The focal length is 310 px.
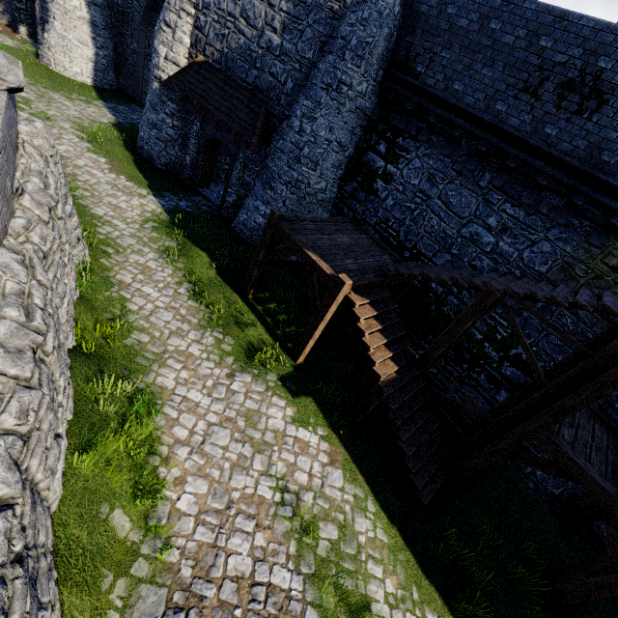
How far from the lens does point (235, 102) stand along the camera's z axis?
12359mm

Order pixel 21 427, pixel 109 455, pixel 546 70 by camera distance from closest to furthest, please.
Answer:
pixel 21 427 → pixel 109 455 → pixel 546 70

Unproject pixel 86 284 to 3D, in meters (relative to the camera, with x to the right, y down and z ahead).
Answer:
(-5.79, -0.64, 8.03)

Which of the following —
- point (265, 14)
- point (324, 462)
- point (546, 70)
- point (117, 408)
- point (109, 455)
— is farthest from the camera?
point (265, 14)

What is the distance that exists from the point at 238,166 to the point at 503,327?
40.3 feet

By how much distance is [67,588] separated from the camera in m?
3.73

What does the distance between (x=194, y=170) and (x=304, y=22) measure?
823 centimetres

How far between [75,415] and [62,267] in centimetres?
269

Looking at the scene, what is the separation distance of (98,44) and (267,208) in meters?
18.9

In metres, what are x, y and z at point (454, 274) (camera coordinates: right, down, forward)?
(3.88, -0.92, 8.26)

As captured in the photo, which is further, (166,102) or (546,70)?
(166,102)

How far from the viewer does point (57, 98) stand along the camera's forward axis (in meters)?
16.9

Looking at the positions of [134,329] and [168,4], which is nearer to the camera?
[134,329]

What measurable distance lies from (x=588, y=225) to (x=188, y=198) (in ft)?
49.5

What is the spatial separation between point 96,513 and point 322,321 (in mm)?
5639

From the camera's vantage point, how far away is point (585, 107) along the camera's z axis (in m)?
7.53

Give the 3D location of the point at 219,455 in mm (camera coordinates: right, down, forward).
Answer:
(-1879, 3077, 6500)

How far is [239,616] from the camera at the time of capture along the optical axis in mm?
4664

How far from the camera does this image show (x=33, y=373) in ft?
11.3

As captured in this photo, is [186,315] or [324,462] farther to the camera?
[186,315]

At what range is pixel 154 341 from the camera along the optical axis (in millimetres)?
7941

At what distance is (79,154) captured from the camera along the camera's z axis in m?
13.8

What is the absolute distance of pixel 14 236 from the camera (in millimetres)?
4383
